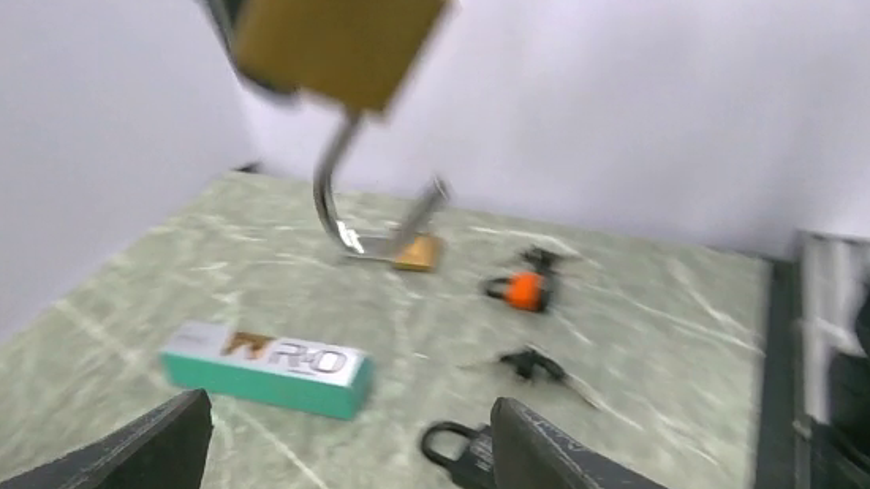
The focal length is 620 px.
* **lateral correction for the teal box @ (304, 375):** 55 millimetres to the left
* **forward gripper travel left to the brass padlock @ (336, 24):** 47 millimetres
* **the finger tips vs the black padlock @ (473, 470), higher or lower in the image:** higher
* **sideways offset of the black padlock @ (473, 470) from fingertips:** 77 millimetres to the right
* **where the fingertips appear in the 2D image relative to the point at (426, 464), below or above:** above
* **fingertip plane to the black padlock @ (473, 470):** 132 millimetres
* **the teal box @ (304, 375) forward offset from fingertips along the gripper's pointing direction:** 220 millimetres
